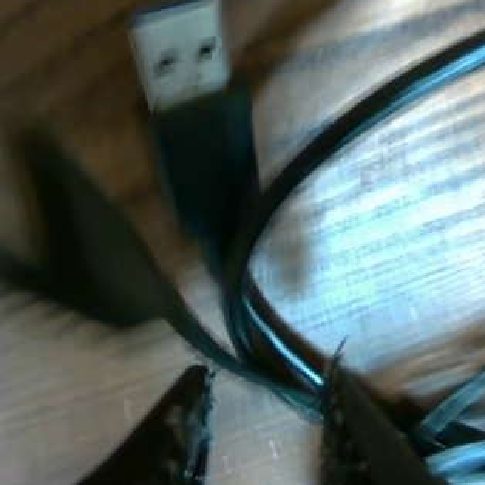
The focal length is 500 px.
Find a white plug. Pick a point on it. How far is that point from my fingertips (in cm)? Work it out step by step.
Where the fingertips would meet: at (268, 393), depth ~ 9.5 cm
White plug: at (176, 31), depth ~ 7.5 cm
Ahead = object depth - fingertip depth = 7.5 - 9.5 = -2.0 cm
Right of the fingertips ~ -1.4 cm
Down from the fingertips ~ -6.1 cm
Straight-line distance = sqrt(ahead**2 + right**2 + down**2) = sqrt((-2.0)**2 + (-1.4)**2 + (-6.1)**2) = 6.6 cm
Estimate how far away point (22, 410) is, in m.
0.12
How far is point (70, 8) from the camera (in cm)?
7.4
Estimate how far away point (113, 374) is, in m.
0.11
